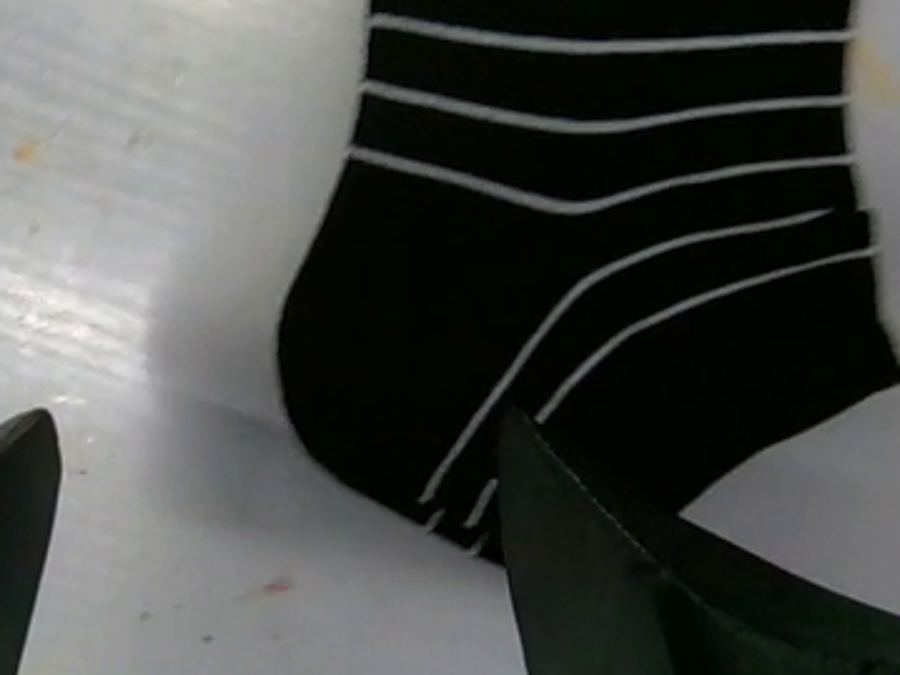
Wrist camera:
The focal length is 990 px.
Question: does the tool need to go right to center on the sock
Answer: yep

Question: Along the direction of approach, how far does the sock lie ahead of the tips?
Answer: about 3.5 centimeters

